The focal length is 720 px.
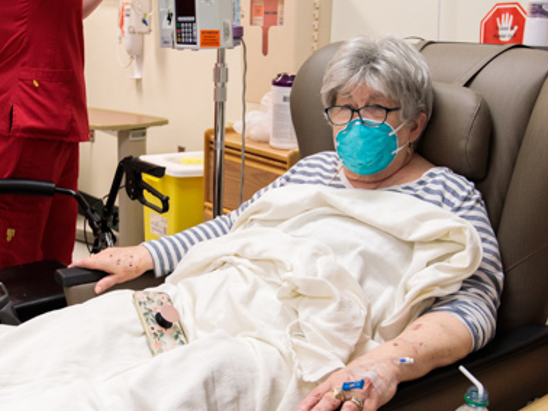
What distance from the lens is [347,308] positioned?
1.24 meters

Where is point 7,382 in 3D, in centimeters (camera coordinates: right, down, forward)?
(-42, 28, 110)

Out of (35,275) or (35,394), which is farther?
(35,275)

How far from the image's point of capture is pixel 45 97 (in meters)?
1.96

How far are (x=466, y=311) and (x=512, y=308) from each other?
0.17 meters

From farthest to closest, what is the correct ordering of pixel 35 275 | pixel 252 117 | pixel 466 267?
pixel 252 117, pixel 35 275, pixel 466 267

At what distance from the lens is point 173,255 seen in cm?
158

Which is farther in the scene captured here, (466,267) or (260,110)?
(260,110)

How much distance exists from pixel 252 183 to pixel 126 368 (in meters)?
1.45

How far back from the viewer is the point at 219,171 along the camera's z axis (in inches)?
83.7

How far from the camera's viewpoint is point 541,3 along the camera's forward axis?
206cm

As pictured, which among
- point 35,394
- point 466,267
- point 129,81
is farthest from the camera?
point 129,81

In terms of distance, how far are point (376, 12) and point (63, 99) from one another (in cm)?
115

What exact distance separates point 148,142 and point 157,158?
69cm

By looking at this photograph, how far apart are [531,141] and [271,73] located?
4.80ft

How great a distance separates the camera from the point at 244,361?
1149 millimetres

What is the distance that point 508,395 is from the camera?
1266 millimetres

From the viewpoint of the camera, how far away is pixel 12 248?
1968 millimetres

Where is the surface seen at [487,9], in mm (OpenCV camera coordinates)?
(633, -590, 2238)

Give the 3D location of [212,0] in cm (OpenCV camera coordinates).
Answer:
(-16, -54, 186)

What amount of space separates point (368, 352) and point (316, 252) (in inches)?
8.5

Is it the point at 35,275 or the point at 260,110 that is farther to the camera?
the point at 260,110

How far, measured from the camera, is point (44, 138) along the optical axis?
6.52 ft
